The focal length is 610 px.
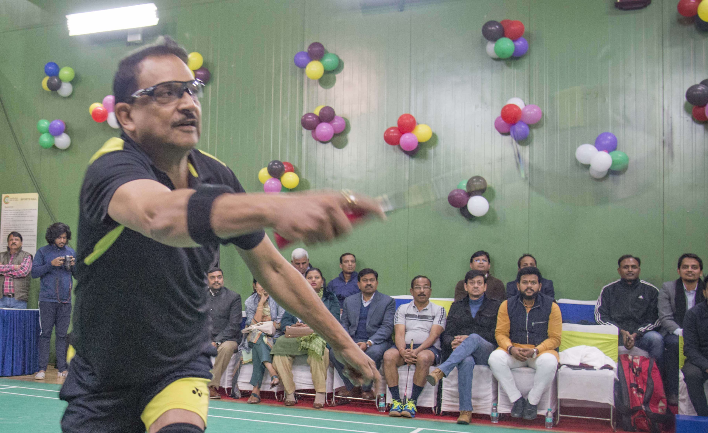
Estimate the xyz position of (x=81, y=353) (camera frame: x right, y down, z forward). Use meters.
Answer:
(-0.82, 0.41, 1.82)

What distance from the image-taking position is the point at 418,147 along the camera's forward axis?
935 centimetres

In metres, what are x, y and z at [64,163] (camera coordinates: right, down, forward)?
(-5.46, -1.01, 11.48)

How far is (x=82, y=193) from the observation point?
154cm

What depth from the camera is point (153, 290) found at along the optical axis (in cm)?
175

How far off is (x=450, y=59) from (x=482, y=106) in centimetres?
91

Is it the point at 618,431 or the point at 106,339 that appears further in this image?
the point at 618,431

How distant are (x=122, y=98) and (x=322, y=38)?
8.70m

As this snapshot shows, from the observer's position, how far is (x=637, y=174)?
326 inches

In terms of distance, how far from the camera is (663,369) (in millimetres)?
6891

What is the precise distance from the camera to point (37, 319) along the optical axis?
9.55 m

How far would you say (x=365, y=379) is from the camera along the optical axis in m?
1.99

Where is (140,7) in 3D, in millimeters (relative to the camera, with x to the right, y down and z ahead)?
(-3769, -3689, 10750)

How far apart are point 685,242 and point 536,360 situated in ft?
9.87

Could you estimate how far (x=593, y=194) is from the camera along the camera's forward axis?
8.45 meters

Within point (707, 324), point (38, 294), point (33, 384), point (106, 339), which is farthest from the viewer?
point (38, 294)

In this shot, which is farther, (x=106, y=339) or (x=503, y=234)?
(x=503, y=234)

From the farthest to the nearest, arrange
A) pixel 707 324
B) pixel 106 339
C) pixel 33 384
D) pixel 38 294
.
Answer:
pixel 38 294 → pixel 33 384 → pixel 707 324 → pixel 106 339

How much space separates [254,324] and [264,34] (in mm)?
5173

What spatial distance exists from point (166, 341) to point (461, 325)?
5.93 m

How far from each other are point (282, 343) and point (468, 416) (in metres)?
2.52

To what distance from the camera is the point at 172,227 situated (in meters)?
1.19
